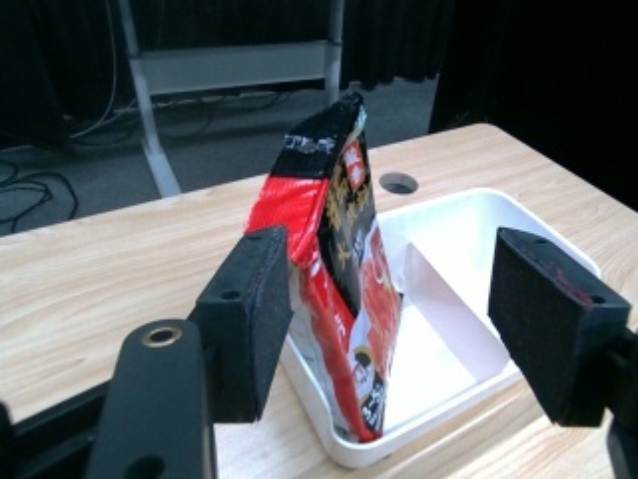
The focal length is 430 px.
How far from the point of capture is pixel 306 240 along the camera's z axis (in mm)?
182

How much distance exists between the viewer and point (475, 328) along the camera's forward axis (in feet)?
1.029

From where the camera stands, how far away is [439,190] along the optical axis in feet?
1.767

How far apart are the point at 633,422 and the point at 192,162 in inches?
70.86

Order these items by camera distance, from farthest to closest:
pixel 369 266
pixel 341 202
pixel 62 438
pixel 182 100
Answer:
pixel 182 100 > pixel 369 266 > pixel 341 202 > pixel 62 438

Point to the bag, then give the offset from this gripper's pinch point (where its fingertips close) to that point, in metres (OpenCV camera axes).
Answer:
[341,260], offset (-0.004, 0.005, 0.146)

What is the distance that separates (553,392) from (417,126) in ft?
7.169

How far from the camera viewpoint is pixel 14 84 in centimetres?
141.1

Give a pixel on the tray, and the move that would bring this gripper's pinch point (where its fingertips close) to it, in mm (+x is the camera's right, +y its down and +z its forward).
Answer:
[455,240], offset (112, -7, 289)

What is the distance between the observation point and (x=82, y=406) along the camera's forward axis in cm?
6.5

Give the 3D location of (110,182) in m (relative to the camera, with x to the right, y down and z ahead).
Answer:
(-0.752, -0.207, 1.621)

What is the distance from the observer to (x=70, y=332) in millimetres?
358

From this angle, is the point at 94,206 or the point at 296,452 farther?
the point at 94,206

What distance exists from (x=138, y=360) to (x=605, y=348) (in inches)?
2.91

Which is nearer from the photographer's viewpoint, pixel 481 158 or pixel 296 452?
pixel 296 452

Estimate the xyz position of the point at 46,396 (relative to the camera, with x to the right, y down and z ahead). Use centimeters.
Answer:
(-19.2, 11.1, 31.8)

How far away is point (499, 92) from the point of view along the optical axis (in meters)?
1.364

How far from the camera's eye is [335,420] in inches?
10.69

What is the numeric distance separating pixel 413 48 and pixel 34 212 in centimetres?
203.7
